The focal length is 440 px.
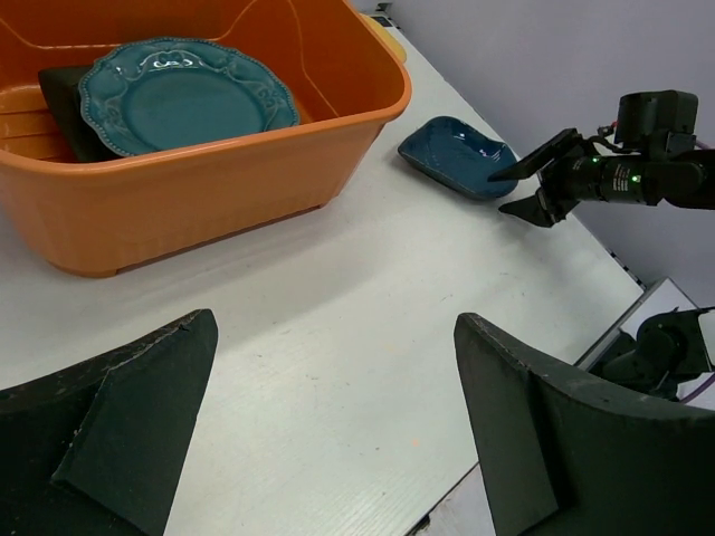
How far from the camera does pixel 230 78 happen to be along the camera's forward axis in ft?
1.581

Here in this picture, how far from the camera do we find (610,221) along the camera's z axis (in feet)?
2.437

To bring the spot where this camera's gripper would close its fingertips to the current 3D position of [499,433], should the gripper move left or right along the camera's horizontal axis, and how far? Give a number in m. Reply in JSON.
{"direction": "right", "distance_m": 0.042}

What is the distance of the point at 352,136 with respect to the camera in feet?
1.327

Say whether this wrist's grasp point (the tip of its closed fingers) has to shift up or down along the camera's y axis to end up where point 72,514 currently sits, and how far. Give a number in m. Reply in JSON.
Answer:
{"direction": "down", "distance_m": 0.026}

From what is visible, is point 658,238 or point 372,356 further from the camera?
point 658,238

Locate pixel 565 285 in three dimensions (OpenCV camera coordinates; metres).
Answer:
(0.310, 0.019, 0.624)

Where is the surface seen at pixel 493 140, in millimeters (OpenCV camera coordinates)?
(231, -212, 699)

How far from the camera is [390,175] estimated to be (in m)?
0.613

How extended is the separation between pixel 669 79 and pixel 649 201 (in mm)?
276

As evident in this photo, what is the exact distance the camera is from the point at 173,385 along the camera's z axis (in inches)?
4.60

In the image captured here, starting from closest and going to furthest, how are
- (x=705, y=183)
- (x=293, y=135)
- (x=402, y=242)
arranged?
(x=293, y=135)
(x=705, y=183)
(x=402, y=242)

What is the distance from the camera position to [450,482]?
0.413 meters

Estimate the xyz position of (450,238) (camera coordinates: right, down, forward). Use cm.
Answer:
(13.6, -4.5, 58.8)

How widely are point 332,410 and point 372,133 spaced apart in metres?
0.267

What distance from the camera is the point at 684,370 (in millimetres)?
446

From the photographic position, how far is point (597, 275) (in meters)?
0.661

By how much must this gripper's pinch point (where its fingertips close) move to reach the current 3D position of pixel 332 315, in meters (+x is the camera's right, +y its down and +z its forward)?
(-0.012, 0.029, 0.314)

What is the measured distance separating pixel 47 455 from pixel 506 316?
54.1cm

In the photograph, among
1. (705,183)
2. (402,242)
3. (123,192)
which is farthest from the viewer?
(402,242)

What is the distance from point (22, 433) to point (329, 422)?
1.175ft

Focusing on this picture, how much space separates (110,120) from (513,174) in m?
0.481

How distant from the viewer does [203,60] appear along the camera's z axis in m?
0.479

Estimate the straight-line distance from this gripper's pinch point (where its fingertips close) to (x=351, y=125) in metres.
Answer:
0.267

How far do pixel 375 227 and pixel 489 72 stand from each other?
1.505 feet

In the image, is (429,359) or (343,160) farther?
(429,359)

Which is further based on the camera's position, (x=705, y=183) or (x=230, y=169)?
(x=705, y=183)
